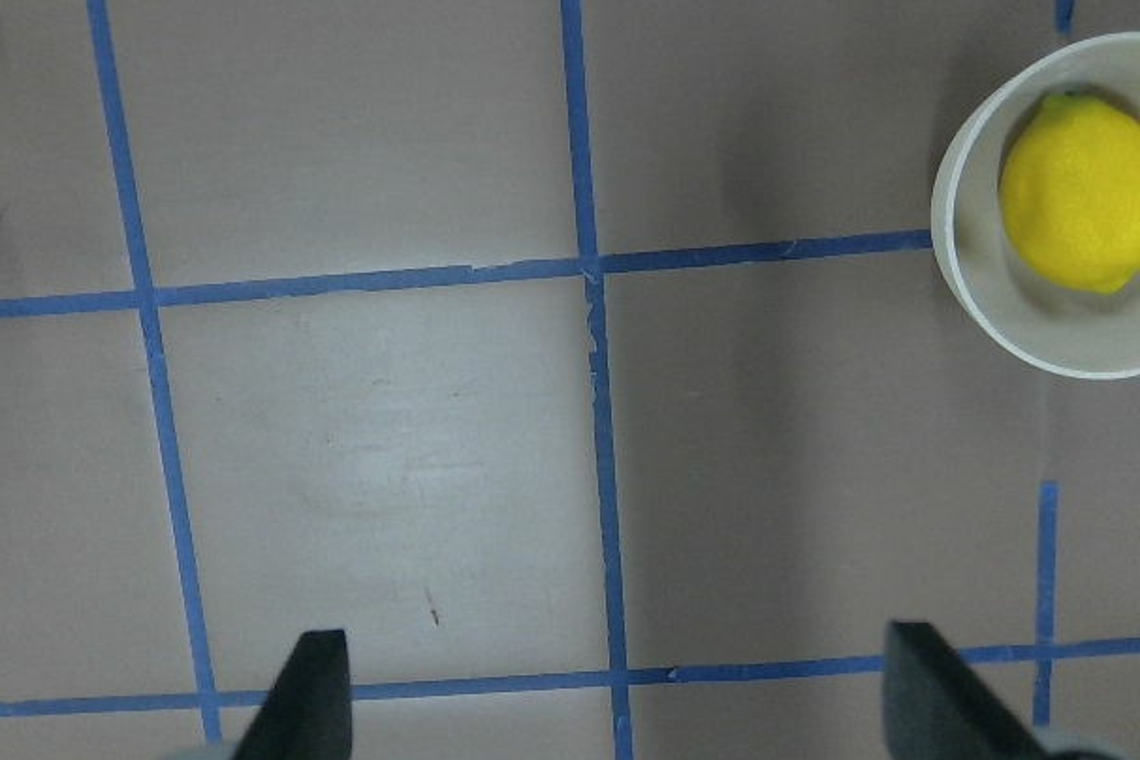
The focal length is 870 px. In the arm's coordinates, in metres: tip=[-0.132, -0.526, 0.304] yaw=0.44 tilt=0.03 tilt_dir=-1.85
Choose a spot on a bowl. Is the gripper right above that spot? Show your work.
Bowl: pixel (990, 328)
Going straight down, the gripper lands at: (582, 358)
Error right in the picture ≈ 0.182 m
Error up in the picture ≈ 0.022 m
Picture right, in the arm's axes = (cos(yaw), sin(yaw)) = (cos(0.44), sin(0.44)) = (0.905, 0.426)
Picture up, in the arm's axes = (-sin(yaw), cos(yaw)) = (-0.426, 0.905)
Move = error right * picture right + error up * picture up = 0.182 * (0.905, 0.426) + 0.022 * (-0.426, 0.905) = (0.155, 0.097) m
Target = tip + move = (-0.132, -0.526) + (0.155, 0.097) = (0.023, -0.429) m
Distance to move = sqrt(0.155^2 + 0.097^2) = 0.183 m
Lined up (within 0.02 m)? 0.183 >= 0.02, so no
